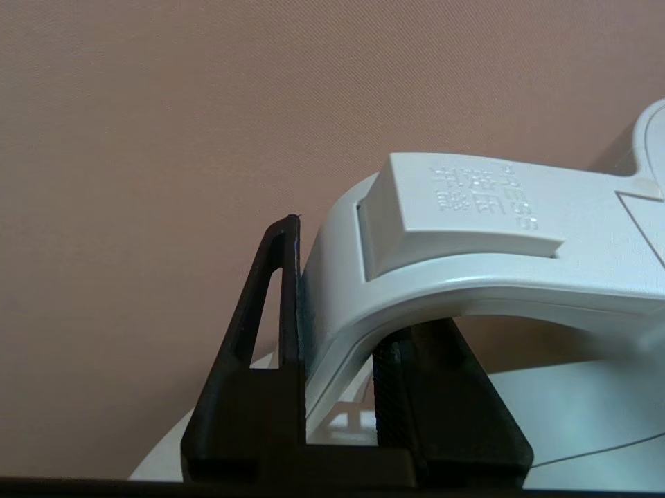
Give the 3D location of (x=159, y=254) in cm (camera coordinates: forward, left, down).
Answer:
(31.3, 12.4, 0.4)

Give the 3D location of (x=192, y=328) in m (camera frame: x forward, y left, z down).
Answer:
(0.372, 0.118, 0.068)

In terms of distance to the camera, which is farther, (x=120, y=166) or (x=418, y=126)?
(x=418, y=126)

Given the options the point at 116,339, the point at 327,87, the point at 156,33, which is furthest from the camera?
the point at 116,339

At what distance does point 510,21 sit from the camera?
302 mm

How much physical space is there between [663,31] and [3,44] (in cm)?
43.5

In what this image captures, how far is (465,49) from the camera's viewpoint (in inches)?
11.91

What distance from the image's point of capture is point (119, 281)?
316 millimetres

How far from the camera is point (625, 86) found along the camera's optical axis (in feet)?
1.24

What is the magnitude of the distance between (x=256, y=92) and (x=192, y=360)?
0.25m

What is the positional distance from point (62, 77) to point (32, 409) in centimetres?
29.3

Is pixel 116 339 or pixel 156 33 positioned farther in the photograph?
pixel 116 339

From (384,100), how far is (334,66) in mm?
45

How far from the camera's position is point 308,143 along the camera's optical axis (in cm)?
30.2

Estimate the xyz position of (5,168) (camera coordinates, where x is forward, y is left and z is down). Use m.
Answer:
(0.239, 0.184, -0.046)

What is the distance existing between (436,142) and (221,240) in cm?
17.5

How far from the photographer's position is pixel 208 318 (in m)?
0.37

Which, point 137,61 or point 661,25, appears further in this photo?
point 661,25

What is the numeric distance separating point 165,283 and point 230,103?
0.482ft

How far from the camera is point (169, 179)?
28.1 cm

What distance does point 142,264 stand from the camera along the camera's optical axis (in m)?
0.31

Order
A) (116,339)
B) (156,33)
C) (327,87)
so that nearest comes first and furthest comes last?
1. (156,33)
2. (327,87)
3. (116,339)

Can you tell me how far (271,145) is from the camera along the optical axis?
0.29m
